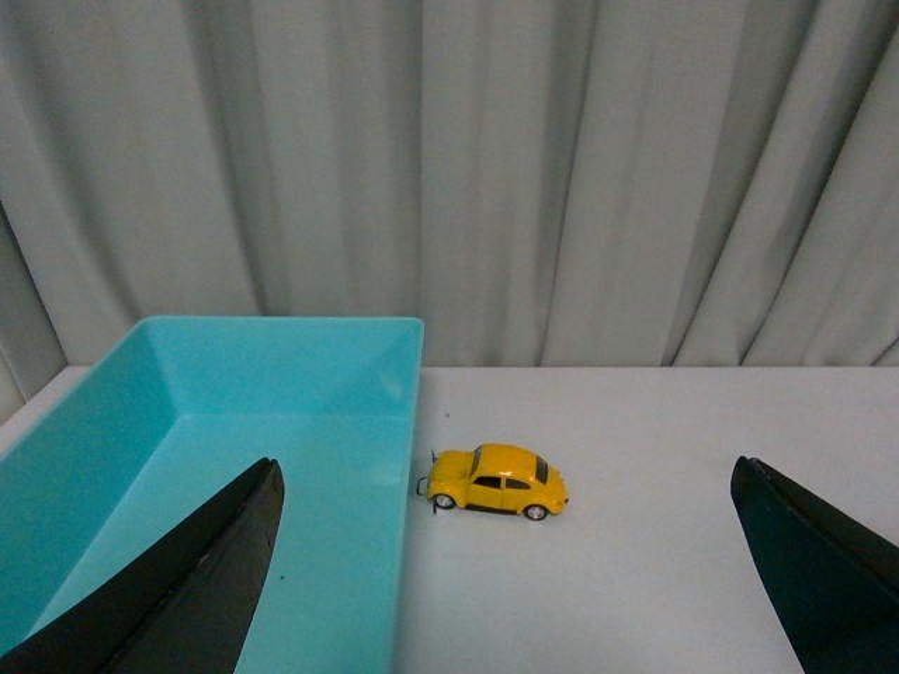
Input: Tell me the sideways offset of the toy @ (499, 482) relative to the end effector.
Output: 29 mm to the right
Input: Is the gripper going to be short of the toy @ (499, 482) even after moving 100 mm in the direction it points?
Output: yes
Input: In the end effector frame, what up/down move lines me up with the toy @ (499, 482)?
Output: 231 mm down
